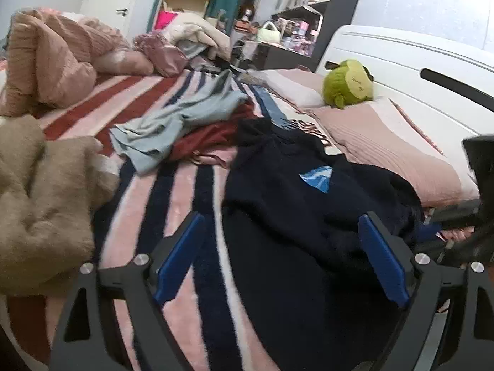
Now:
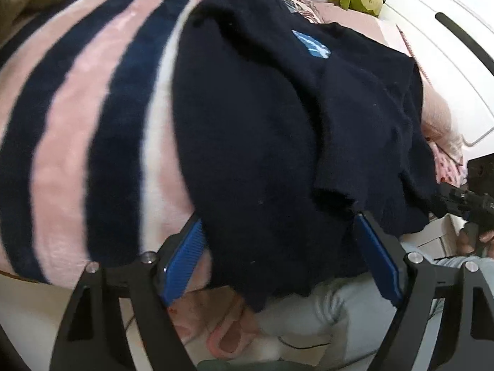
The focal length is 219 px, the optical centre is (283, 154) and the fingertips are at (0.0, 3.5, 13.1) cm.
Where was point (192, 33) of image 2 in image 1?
[230, 224]
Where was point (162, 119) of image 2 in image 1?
[238, 308]
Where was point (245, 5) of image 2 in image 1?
[260, 181]
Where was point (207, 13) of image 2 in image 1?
[234, 205]
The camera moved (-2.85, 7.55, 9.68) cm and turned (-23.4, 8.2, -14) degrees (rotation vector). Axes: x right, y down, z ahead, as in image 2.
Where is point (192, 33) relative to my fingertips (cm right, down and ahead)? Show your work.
In image 1: (230, 224)
Lens distortion: too large to triangulate
Estimated depth ≈ 17.0 cm
Right of the camera ≈ -8.5 cm
Down from the camera ≈ -11.4 cm
Offset = (right, down, depth) − fingertips = (-8.5, -11.4, 17.0) − (0.0, 3.5, 13.1) = (-8.5, -14.9, 3.9) cm
Would the fingertips close on that exact spot? no
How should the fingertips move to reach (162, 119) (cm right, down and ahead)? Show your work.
In image 1: (238, 308)
Lens distortion: too large to triangulate
Estimated depth ≈ 11.3 cm
Right of the camera ≈ -7.0 cm
Down from the camera ≈ -2.0 cm
Offset = (right, down, depth) − fingertips = (-7.0, -2.0, 11.3) − (0.0, 3.5, 13.1) = (-7.0, -5.5, -1.8) cm
Would the fingertips close on that exact spot? no
